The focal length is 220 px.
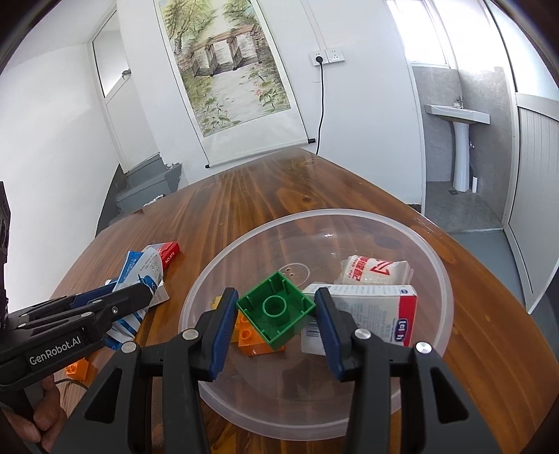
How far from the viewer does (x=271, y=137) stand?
1.17 meters

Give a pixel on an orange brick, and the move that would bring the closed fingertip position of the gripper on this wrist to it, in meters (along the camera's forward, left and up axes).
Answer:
(250, 341), offset (0.018, 0.020, -0.040)

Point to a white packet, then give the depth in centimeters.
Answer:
[376, 274], 14.2 centimeters

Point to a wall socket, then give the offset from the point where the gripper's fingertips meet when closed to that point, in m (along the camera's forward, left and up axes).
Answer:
[326,57], offset (0.640, -0.257, 0.950)

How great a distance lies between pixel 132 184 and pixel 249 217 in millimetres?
2180

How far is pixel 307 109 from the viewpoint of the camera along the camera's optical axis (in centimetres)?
100.5

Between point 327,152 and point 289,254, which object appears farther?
point 327,152

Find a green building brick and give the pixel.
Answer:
(275, 310)

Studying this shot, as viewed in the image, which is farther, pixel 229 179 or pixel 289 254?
pixel 229 179

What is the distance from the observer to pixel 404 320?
0.11 metres

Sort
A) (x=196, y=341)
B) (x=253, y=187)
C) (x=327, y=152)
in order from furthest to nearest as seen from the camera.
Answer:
(x=327, y=152) → (x=253, y=187) → (x=196, y=341)

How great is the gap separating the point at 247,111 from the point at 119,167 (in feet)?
5.32

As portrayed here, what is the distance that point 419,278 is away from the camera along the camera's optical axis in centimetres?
15.0

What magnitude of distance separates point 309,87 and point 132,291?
1191 mm

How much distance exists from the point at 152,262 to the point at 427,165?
2227mm

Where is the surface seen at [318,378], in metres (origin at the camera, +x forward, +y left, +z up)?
(0.126, -0.030, -0.098)

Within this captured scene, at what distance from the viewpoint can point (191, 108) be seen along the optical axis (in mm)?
1173

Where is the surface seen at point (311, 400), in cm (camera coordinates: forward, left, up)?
(11.4, -2.4, -10.9)

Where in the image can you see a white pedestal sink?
(459, 139)

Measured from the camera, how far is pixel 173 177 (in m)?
1.46

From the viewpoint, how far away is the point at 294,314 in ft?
0.37

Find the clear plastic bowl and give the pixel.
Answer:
(433, 265)

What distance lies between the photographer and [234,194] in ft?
1.62
